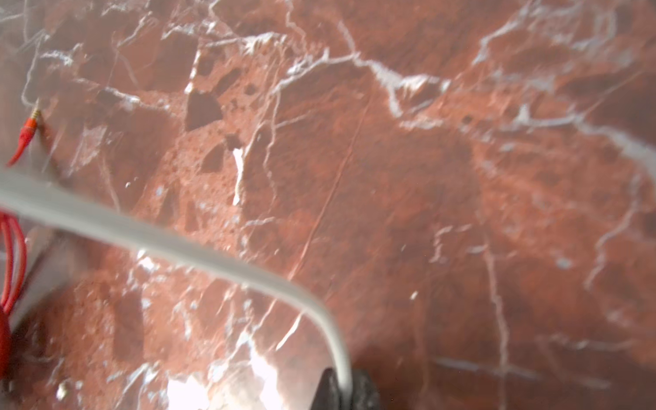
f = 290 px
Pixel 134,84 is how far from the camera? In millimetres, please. About 200 mm.
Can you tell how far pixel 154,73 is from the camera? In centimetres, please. The camera is 19.5 cm from pixel 154,73.
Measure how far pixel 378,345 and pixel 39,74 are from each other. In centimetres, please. Roughly 33.6 cm in a straight line.
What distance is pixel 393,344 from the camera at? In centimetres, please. 9.6 cm.
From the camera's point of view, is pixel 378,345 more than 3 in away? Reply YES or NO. YES.
